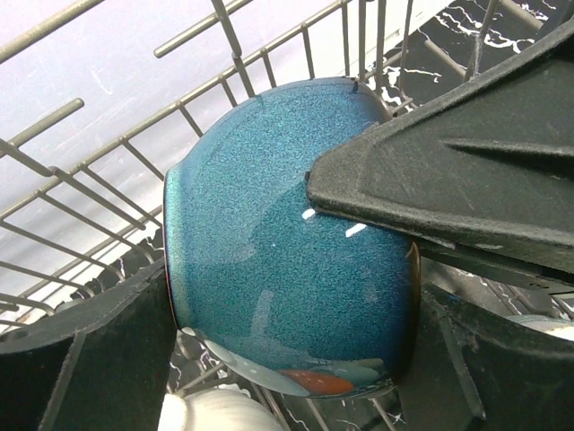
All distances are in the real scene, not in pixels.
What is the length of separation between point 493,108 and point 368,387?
0.082 meters

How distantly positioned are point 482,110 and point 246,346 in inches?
3.37

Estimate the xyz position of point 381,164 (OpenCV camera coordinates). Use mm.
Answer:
(23, -12, 95)

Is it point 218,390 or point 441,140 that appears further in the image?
point 218,390

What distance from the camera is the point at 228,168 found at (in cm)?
10.5

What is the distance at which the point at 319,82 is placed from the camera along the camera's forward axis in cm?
11.7

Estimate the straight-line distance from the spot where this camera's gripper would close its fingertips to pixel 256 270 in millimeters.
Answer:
52

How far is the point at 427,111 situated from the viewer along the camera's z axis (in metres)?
0.096

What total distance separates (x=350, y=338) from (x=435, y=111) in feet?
0.199

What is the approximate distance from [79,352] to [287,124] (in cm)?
7.2

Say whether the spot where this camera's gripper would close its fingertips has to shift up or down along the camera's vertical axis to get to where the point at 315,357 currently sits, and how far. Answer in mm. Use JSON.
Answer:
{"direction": "down", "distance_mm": 17}

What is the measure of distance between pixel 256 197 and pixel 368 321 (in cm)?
4.2

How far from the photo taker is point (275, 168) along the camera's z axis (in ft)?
0.333

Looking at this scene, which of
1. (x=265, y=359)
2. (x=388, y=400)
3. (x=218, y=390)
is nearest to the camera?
(x=265, y=359)

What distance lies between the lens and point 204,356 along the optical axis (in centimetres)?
32.7

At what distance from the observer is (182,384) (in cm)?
32.2

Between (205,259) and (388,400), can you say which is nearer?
(205,259)

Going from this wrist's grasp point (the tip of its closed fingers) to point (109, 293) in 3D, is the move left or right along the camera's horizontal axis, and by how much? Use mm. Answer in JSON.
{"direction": "left", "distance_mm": 46}

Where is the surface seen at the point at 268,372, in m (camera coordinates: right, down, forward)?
(-0.005, 0.043, 0.105)

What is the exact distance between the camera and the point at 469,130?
9.6 cm

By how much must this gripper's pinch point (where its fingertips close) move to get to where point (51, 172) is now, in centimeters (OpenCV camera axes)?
(-12.6, -4.2, 5.9)

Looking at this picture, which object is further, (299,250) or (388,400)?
(388,400)

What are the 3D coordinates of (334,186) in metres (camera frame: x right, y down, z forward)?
(0.011, -0.007, 0.094)

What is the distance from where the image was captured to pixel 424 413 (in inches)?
3.92

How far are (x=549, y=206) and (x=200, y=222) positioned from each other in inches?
3.41

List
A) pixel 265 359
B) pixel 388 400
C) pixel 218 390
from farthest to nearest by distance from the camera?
1. pixel 388 400
2. pixel 218 390
3. pixel 265 359

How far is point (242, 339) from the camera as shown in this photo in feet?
0.335
